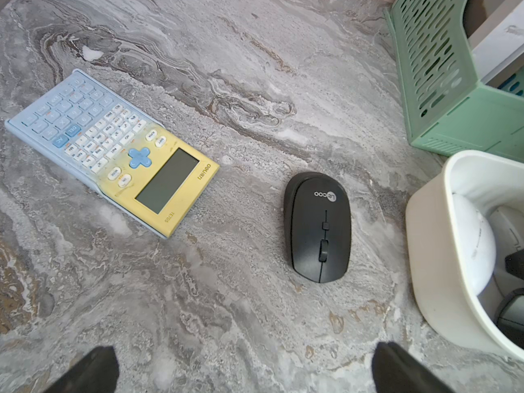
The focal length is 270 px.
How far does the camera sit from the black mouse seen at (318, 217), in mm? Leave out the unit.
231
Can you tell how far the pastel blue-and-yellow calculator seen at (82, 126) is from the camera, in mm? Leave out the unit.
233
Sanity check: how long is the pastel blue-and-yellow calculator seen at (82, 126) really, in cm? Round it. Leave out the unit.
16
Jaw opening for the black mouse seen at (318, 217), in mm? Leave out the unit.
58
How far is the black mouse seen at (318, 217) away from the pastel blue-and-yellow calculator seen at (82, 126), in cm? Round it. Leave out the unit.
21
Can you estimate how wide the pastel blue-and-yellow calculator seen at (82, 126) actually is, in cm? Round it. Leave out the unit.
8
